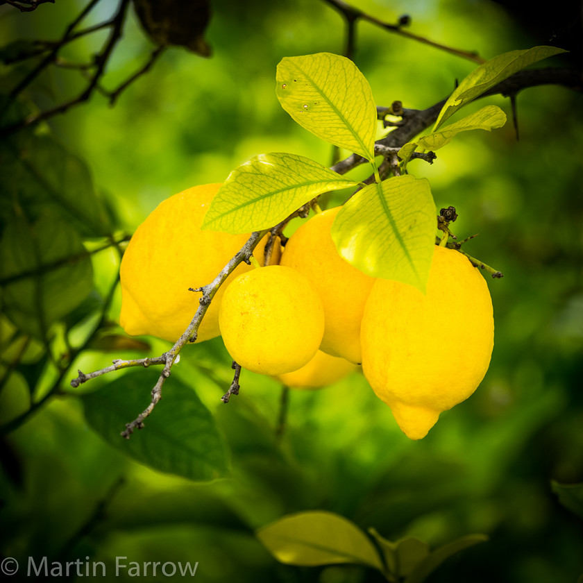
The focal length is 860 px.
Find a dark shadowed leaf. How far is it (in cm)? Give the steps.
Position in the image: (163, 429)
Edges: (91, 393), (227, 463)
Apparent size = √((227 - 91)² + (463 - 393)²) = 153 px
Physical size ≈ 10.2 cm
Distance from the camera = focal length × physical size / apparent size = 860 × 10.2 / 153 = 57.3 cm
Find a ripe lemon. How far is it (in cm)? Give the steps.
Position in the image: (427, 341)
Edges: (400, 427), (458, 253)
Apparent size = √((458 - 400)² + (427 - 253)²) = 183 px
Physical size ≈ 8.7 cm
Distance from the camera = focal length × physical size / apparent size = 860 × 8.7 / 183 = 40.9 cm
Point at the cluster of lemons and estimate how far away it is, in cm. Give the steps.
Position in the image: (311, 311)
Edges: (123, 259), (489, 359)
Apparent size = √((489 - 123)² + (359 - 259)²) = 379 px
Physical size ≈ 18.5 cm
Distance from the camera = focal length × physical size / apparent size = 860 × 18.5 / 379 = 42.0 cm
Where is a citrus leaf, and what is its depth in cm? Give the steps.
Position in the image: (268, 192)
Edges: (205, 217), (331, 170)
Apparent size = √((331 - 205)² + (217 - 170)²) = 134 px
Physical size ≈ 6.5 cm
Distance from the camera = focal length × physical size / apparent size = 860 × 6.5 / 134 = 41.7 cm
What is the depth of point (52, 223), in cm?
58.9
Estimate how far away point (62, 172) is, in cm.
65.4
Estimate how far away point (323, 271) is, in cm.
44.1
